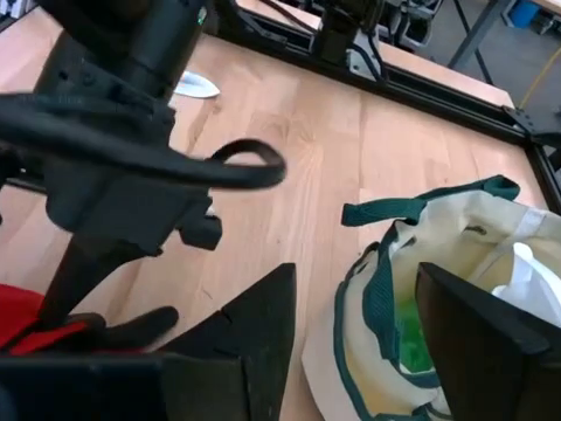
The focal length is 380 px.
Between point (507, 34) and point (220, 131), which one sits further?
point (507, 34)

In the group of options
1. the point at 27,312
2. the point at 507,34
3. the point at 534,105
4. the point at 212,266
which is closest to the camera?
the point at 27,312

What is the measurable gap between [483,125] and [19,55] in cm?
61.7

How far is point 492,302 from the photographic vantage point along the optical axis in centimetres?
7.4

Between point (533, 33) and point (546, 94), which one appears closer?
point (546, 94)

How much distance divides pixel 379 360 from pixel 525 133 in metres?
0.570

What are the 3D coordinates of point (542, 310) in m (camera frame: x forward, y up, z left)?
(0.190, -0.054, -0.141)

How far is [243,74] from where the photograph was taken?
0.508m

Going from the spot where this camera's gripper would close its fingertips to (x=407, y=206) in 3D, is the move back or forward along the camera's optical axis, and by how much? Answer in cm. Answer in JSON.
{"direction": "forward", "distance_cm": 11.5}

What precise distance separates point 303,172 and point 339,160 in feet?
0.187

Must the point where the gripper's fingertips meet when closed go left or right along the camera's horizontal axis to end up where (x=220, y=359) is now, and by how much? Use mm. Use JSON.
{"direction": "left", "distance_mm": 30}

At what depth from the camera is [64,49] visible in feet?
0.596

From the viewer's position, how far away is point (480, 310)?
7.1cm

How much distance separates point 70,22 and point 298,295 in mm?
249

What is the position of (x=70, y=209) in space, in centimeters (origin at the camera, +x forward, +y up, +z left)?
(15.4, 0.0, 8.0)

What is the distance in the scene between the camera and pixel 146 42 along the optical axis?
18.0cm

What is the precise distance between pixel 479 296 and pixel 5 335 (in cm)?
23.5

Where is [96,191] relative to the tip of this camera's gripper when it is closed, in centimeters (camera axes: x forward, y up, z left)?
(4.5, 2.7, 9.1)

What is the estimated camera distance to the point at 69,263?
22.3 centimetres

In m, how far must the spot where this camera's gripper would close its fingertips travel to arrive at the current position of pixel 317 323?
0.217

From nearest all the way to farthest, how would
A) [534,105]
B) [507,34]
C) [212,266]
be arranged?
[212,266] → [534,105] → [507,34]

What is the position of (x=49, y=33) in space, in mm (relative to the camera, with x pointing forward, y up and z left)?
(453, 200, 258)

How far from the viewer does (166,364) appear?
3.7 cm

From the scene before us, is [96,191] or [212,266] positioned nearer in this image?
[96,191]

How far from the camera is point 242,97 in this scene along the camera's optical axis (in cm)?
47.7

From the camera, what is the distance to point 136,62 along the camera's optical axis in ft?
0.596

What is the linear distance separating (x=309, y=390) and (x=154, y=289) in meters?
0.142
